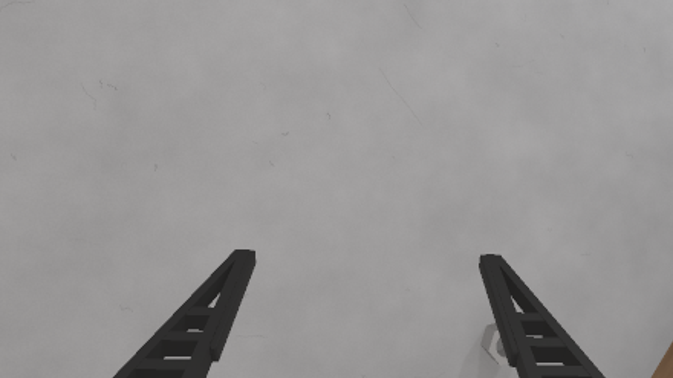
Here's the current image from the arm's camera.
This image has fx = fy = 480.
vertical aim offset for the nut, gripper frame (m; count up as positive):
-0.11
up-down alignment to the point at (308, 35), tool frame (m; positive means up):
0.05
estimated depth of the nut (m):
0.26
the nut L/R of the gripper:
right
